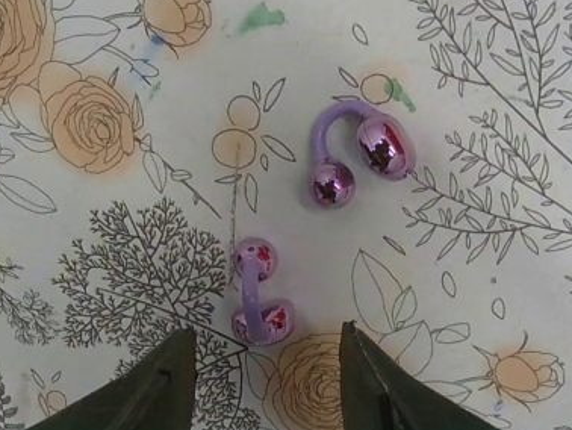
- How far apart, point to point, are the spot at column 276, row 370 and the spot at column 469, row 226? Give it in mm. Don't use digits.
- seventy millimetres
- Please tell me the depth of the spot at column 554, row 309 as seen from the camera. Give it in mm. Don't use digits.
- one hundred sixty-four millimetres
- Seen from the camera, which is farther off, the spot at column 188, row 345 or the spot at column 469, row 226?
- the spot at column 469, row 226
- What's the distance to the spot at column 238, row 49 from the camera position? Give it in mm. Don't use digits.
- one hundred sixty-five millimetres
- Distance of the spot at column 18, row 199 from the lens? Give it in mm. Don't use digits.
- one hundred seventy-nine millimetres
